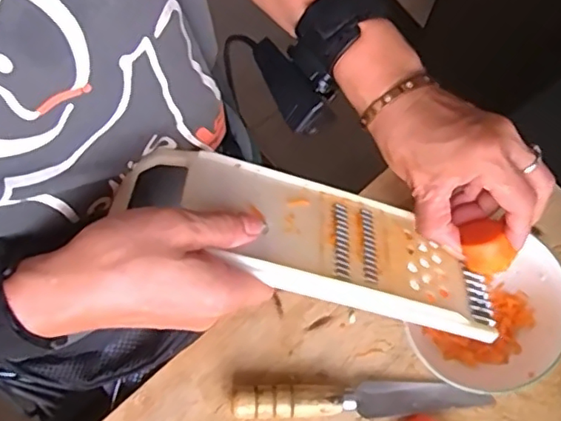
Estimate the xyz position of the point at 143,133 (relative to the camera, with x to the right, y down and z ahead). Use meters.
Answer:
(-0.075, -0.042, 0.325)

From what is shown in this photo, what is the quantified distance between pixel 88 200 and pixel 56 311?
0.071 meters

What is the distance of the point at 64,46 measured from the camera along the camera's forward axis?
246 millimetres

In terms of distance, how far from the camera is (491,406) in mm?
465

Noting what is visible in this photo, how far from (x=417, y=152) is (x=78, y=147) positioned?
0.631ft

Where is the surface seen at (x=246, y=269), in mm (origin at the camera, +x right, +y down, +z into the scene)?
(-18, 33, 324)

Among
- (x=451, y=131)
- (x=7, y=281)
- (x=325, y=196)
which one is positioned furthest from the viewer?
(x=325, y=196)

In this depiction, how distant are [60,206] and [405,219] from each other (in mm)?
220

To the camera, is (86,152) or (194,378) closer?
(86,152)

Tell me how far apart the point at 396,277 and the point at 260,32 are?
0.571m

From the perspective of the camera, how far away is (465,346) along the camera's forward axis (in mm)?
460

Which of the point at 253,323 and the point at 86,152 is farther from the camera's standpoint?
the point at 253,323

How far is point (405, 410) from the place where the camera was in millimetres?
459

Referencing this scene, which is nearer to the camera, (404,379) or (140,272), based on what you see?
(140,272)

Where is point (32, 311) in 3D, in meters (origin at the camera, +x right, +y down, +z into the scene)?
(-0.117, 0.048, 0.279)

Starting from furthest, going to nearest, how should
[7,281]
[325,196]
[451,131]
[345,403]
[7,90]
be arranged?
[345,403] > [325,196] > [451,131] > [7,281] > [7,90]

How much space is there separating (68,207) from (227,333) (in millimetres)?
207

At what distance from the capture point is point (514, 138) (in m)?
0.345

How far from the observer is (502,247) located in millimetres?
376

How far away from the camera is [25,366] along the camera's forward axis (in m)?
0.427

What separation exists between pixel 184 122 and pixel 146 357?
20.3 cm

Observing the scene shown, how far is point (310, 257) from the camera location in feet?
1.133

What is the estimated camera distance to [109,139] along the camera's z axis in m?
0.307
